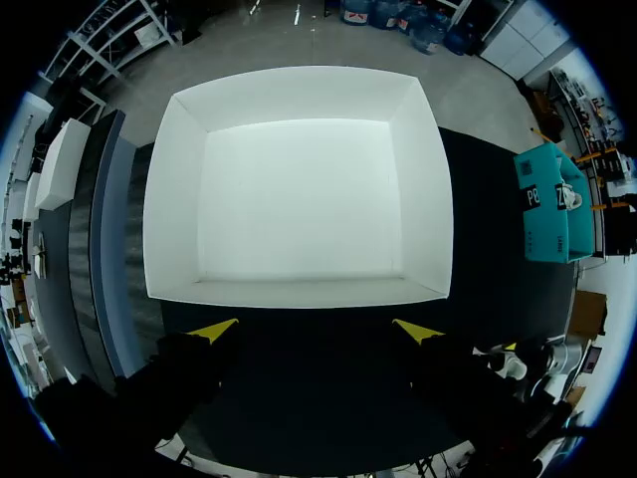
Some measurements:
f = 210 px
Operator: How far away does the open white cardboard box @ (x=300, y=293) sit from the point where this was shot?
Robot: roughly 267 mm
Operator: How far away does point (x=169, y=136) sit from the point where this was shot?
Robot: roughly 231 mm
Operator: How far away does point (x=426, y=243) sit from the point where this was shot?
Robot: roughly 264 mm
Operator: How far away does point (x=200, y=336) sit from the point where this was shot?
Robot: roughly 77 mm
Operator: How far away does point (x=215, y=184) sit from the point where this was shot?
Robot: roughly 344 mm
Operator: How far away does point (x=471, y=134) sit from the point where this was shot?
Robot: roughly 350 mm
